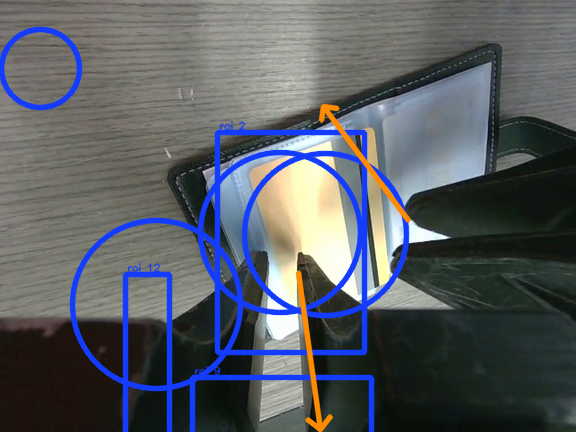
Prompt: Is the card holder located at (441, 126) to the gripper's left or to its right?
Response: Hmm, right.

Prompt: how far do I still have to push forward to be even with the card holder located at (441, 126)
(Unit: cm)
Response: Something like 5 centimeters.

